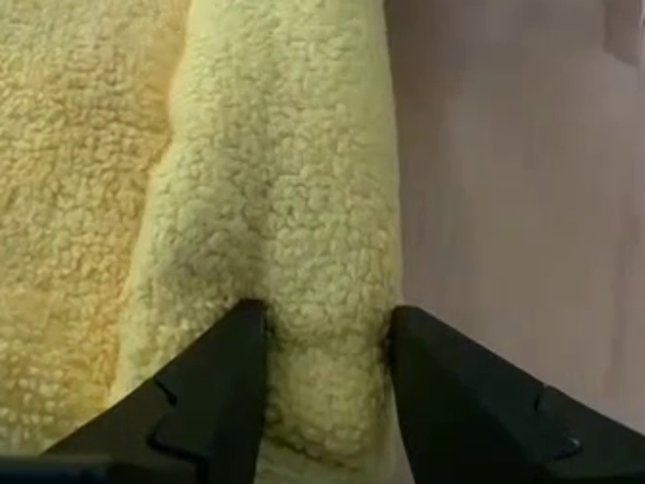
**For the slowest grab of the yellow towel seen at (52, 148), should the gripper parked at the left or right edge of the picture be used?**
right

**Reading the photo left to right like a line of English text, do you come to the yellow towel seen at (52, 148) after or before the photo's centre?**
before

